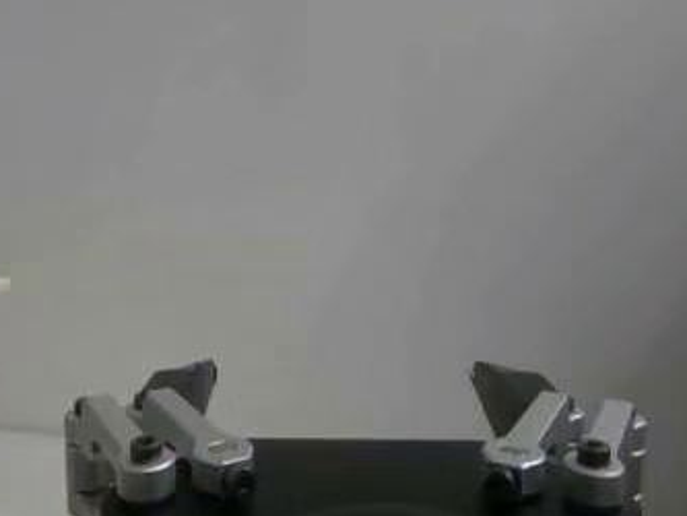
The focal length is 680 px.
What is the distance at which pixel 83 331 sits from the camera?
67.1cm

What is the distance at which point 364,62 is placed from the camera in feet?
2.220

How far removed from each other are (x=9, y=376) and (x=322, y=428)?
0.320 metres

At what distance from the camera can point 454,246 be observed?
0.710 meters

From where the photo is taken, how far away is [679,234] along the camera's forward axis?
29.20 inches

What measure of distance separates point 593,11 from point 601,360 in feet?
1.213

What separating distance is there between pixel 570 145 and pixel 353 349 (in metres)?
0.312

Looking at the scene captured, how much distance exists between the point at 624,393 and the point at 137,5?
0.652 metres

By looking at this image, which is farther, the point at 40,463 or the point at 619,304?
the point at 619,304

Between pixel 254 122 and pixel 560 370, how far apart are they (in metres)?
0.416

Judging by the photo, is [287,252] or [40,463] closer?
[40,463]

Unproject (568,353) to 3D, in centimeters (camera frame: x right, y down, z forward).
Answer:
(23.9, 10.1, 73.9)

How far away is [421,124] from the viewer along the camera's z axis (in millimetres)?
691

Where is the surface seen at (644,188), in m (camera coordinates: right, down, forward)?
(0.321, -0.075, 0.731)

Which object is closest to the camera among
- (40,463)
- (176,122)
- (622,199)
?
(40,463)

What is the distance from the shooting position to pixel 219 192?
2.209 feet

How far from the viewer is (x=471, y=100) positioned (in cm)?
69.5

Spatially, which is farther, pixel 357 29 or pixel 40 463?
pixel 357 29

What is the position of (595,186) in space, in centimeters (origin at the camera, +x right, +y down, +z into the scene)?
(26.6, -7.6, 72.3)

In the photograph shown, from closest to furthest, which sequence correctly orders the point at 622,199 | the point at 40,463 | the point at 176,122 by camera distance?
the point at 40,463 < the point at 176,122 < the point at 622,199

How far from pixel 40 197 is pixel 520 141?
49.2 cm

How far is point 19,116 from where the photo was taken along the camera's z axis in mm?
641

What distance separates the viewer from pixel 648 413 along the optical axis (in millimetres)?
760
